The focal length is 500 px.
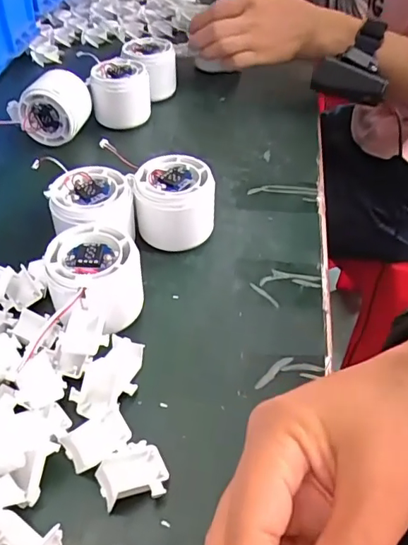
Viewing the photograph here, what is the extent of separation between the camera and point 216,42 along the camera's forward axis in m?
0.52

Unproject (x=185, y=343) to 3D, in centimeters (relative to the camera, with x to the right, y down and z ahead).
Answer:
(-1.2, 4.5, 31.9)

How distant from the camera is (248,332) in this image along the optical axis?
0.32 meters

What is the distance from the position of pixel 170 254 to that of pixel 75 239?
0.09 meters

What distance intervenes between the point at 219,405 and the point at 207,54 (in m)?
0.41

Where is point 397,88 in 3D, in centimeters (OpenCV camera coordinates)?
(18.9, -18.0, 50.1)

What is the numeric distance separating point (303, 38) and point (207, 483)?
0.46m

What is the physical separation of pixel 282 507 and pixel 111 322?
0.16 m

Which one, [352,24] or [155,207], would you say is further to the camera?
[352,24]

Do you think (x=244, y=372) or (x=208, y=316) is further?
(x=208, y=316)

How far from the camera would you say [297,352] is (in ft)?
1.02

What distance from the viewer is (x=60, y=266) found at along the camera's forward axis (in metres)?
0.30

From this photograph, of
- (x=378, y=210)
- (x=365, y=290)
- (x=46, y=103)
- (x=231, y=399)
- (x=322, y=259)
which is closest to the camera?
(x=231, y=399)

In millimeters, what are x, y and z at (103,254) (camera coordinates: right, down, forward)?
(-62, -11, 306)

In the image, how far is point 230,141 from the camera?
1.619ft

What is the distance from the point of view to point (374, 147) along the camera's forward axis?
0.75 m

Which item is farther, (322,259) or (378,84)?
(378,84)

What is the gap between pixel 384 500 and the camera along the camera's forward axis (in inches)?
6.94

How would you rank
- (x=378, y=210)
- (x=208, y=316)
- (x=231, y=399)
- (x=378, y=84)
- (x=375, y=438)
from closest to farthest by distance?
(x=375, y=438) < (x=231, y=399) < (x=208, y=316) < (x=378, y=84) < (x=378, y=210)

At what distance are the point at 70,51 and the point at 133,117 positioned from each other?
20.6 centimetres

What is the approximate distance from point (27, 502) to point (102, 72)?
392 millimetres

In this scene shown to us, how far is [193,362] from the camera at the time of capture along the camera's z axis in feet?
1.01

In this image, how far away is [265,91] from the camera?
56.5 centimetres
